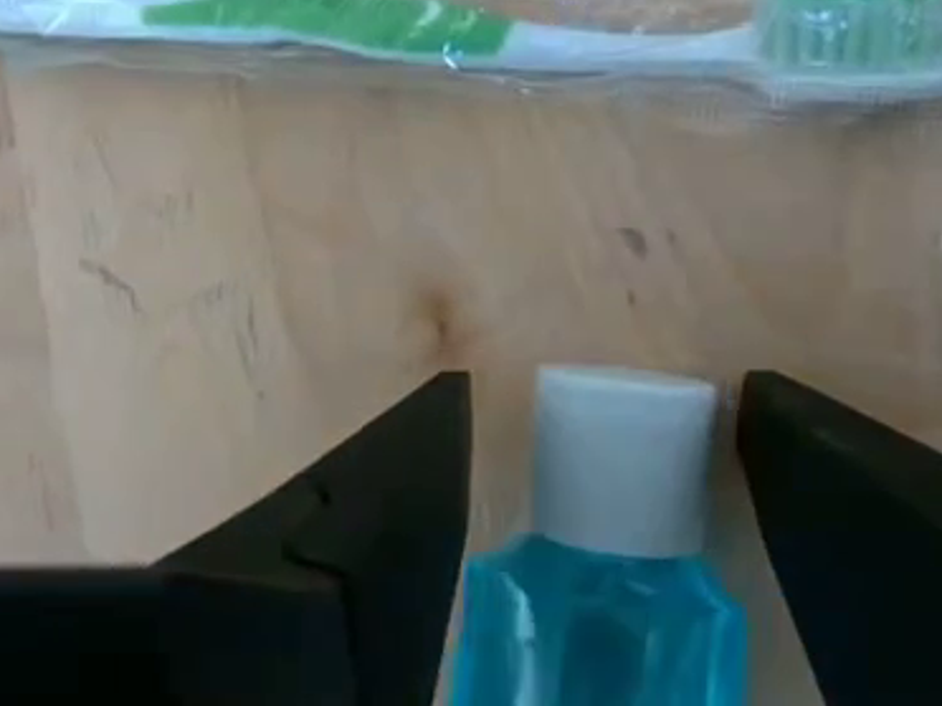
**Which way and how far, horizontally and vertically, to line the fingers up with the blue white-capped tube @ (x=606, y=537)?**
0.2 centimetres to the left, then 0.6 centimetres down

